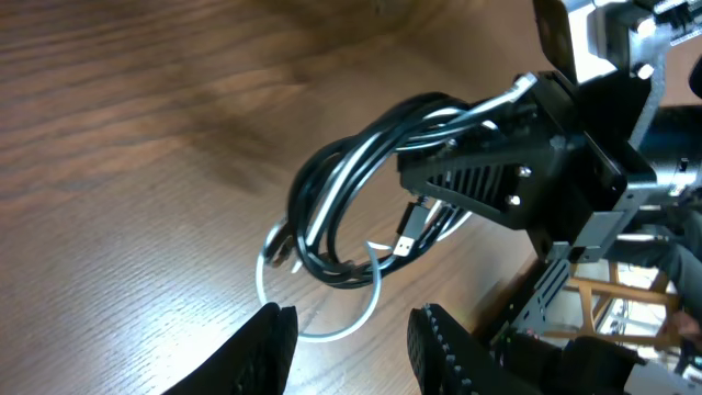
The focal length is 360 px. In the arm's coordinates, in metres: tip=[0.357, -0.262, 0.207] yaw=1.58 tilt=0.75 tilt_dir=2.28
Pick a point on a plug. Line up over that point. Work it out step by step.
Plug: at (410, 228)
Spot straight below the gripper: (188, 239)
Offset right in the picture ≈ 0.097 m
Offset up in the picture ≈ 0.015 m
Picture right, in the arm's axes = (cos(yaw), sin(yaw)) = (cos(1.58), sin(1.58)) = (-0.009, 1.000)
Picture up, in the arm's axes = (-sin(yaw), cos(yaw)) = (-1.000, -0.009)
Move = offset right * picture right + offset up * picture up = 0.097 * (-0.009, 1.000) + 0.015 * (-1.000, -0.009) = (-0.016, 0.097) m
New position = tip + move = (0.357, -0.262) + (-0.016, 0.097) = (0.341, -0.165) m
Distance to move = sqrt((-0.016)^2 + 0.097^2) = 0.098 m
Lined up before moving (within 0.02 m)? 0.098 >= 0.02, so no
